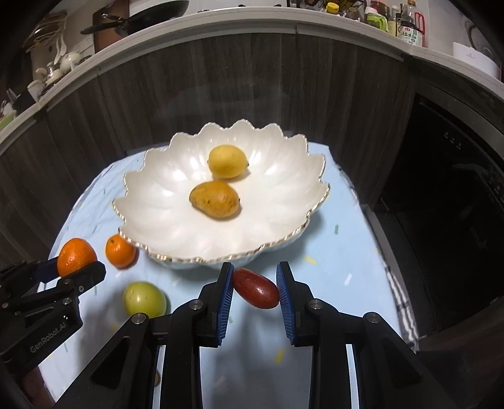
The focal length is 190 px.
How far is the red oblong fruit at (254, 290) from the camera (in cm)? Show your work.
Physical size ≈ 1.8 cm
Endpoints: (248, 303), (262, 275)
Apparent size = √((262 − 248)² + (303 − 275)²) = 31 px
Distance from the camera = focal length × physical size / apparent size = 190 × 1.8 / 31 = 11.0 cm
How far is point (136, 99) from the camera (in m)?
0.43
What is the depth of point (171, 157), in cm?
31.2
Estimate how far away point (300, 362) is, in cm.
14.1
